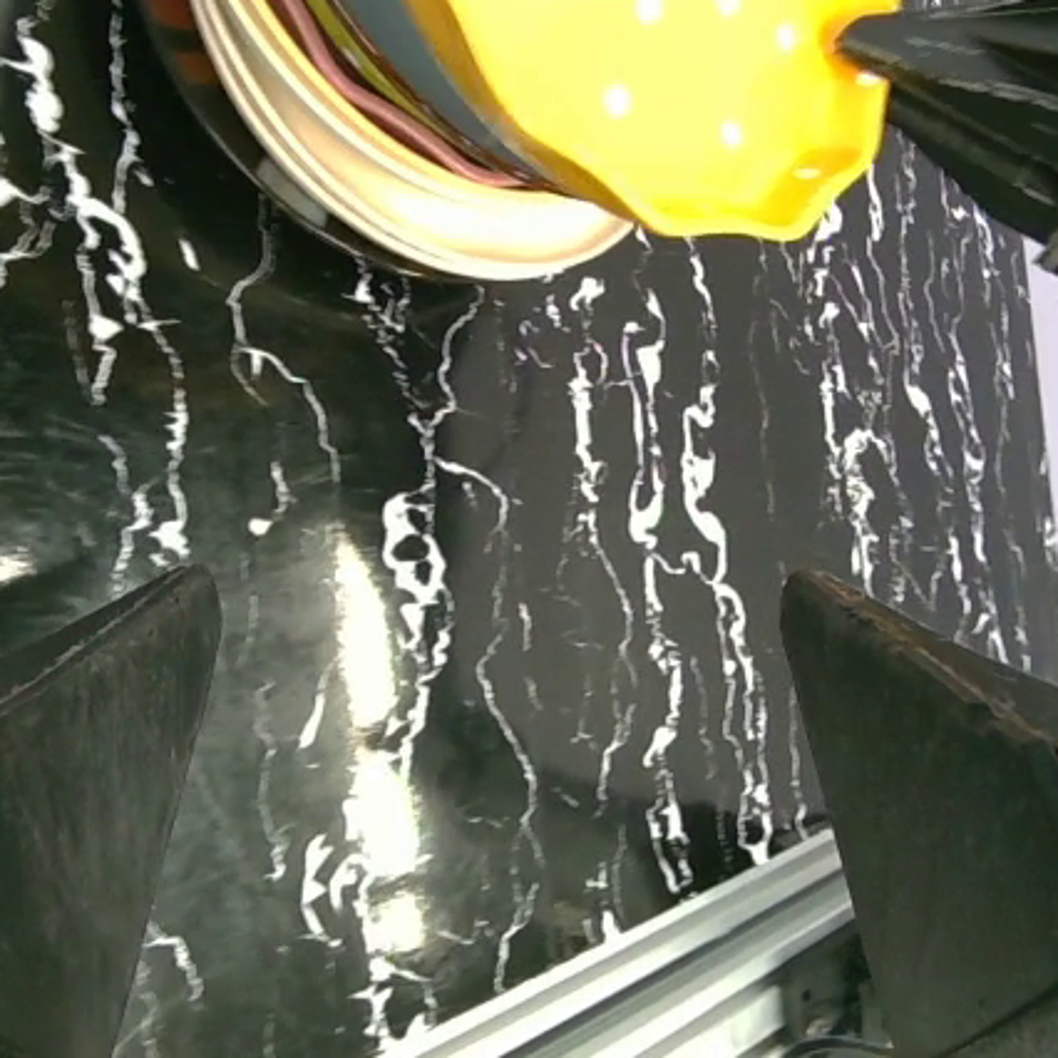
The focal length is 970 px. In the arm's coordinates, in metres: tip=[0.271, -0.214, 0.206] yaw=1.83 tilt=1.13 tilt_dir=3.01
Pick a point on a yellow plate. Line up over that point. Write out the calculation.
Yellow plate: pixel (644, 16)
Going straight down, the gripper lands at: (106, 587)
Offset right in the picture ≈ 0.074 m
Offset up in the picture ≈ 0.145 m
Picture right, in the arm's axes = (cos(yaw), sin(yaw)) = (cos(1.83), sin(1.83)) = (-0.256, 0.967)
Picture up, in the arm's axes = (-sin(yaw), cos(yaw)) = (-0.967, -0.256)
Move = offset right × picture right + offset up × picture up = 0.074 × (-0.256, 0.967) + 0.145 × (-0.967, -0.256) = (-0.159, 0.034) m
Goal = tip + move = (0.271, -0.214) + (-0.159, 0.034) = (0.112, -0.180) m
Distance to move = √((-0.159)² + 0.034²) = 0.163 m
Lined up to begin with (within 0.02 m)? 0.163 ≥ 0.02, so no
